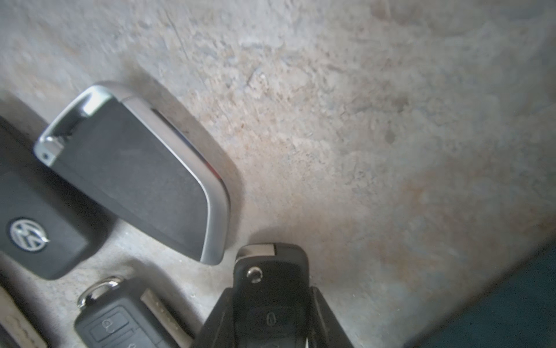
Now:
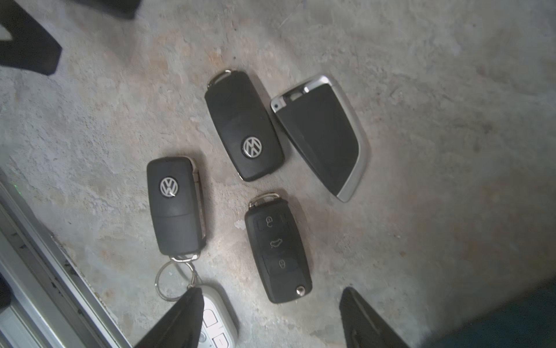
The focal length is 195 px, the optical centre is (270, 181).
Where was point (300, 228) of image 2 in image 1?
[178, 302]
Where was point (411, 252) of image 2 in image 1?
[328, 292]
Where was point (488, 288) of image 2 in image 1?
[427, 305]
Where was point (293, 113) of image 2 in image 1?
[77, 164]
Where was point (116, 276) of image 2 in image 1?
out of view
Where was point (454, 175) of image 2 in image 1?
[365, 181]
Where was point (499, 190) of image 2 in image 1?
[427, 186]
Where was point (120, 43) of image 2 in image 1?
out of view
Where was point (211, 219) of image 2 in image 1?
[51, 323]
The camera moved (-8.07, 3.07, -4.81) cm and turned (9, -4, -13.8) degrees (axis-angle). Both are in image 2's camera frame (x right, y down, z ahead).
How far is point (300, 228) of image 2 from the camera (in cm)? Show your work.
Match in image 1: (178, 302)
Lens distortion: small, but non-square pixels can throw off triangulation
Estimated depth ≈ 14.8 cm
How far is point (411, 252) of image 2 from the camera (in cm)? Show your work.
Match in image 1: (328, 292)
Lens distortion: small, but non-square pixels can throw off triangulation
Estimated depth ≈ 14.2 cm
